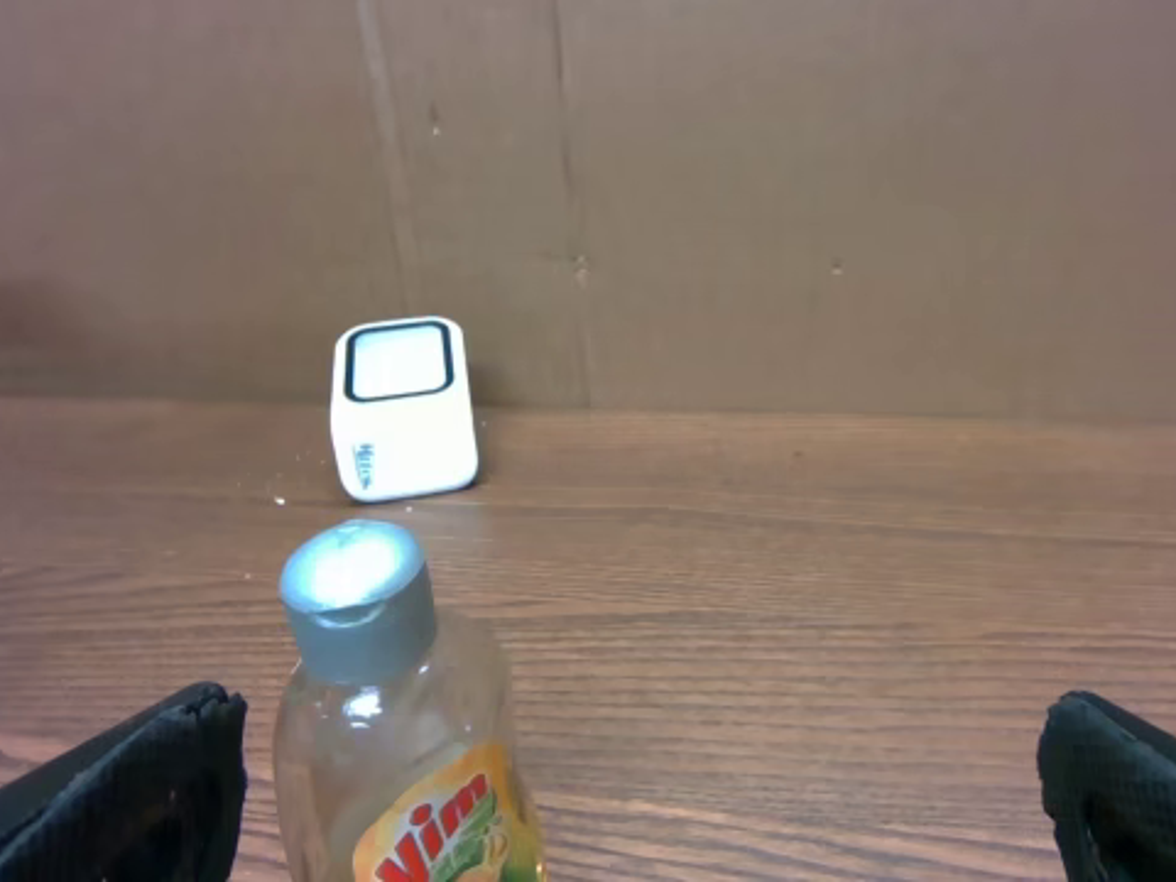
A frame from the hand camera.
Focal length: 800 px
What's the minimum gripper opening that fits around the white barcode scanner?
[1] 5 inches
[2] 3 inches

[2] 3 inches

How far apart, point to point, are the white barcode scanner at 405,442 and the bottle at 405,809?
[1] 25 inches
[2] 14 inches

[2] 14 inches

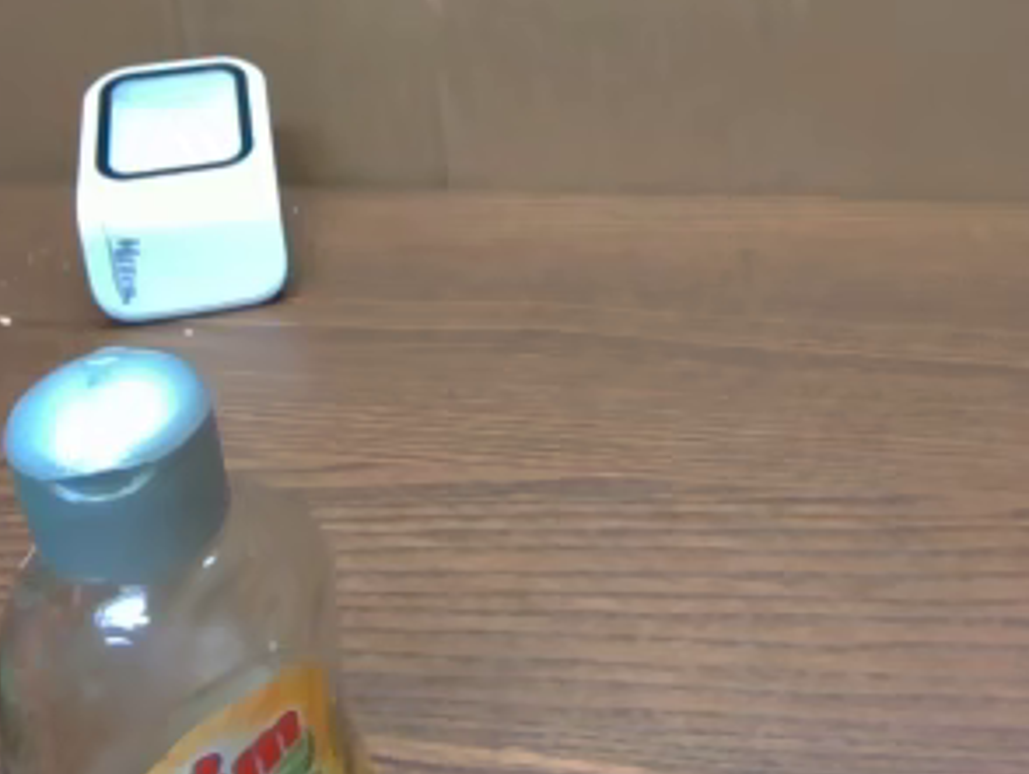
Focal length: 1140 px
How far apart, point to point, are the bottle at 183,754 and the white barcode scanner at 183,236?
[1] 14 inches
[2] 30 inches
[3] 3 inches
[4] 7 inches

[1] 14 inches

